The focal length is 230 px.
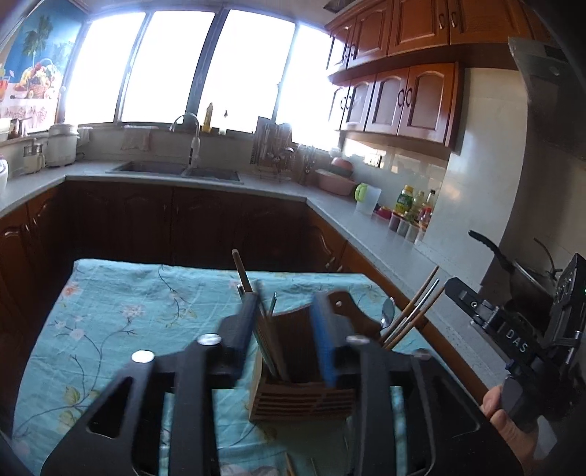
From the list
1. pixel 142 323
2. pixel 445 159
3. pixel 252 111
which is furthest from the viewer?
pixel 252 111

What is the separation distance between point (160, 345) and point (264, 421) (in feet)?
0.625

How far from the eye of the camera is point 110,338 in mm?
255

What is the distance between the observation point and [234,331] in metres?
0.083

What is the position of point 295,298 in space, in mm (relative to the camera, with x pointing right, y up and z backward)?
(29, -126, -477)

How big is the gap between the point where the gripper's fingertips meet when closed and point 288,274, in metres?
0.437

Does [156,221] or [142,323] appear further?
[156,221]

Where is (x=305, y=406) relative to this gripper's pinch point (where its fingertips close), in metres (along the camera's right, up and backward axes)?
(0.027, -0.152, -0.072)

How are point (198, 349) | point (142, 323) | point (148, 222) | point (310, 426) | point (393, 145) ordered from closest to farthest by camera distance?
point (198, 349), point (310, 426), point (142, 323), point (148, 222), point (393, 145)

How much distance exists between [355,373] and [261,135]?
1.486 meters

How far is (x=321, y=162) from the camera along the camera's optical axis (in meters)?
1.601

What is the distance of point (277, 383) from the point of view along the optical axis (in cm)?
17.6

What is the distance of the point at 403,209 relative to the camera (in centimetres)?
112.1

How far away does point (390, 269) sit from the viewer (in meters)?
0.607

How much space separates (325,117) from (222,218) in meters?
1.183

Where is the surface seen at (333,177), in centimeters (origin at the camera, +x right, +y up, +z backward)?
(36.1, 44.2, -150.9)

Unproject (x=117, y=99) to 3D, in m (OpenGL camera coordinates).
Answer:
(-1.316, 1.129, -1.177)

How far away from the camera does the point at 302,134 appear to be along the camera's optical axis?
5.732ft

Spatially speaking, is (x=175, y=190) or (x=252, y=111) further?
(x=252, y=111)

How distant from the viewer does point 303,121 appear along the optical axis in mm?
1709

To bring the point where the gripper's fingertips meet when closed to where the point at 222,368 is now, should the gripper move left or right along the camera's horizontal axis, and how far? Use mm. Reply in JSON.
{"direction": "left", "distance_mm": 20}

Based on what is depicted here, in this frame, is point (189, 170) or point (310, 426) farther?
point (189, 170)

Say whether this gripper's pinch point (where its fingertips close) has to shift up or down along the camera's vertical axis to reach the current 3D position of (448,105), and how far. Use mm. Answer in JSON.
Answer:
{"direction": "up", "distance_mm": 578}

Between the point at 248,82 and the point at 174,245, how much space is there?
1.354 meters

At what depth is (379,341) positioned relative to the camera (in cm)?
21.9

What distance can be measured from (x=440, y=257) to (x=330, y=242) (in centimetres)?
47.8

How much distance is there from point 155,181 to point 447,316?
126.0 centimetres
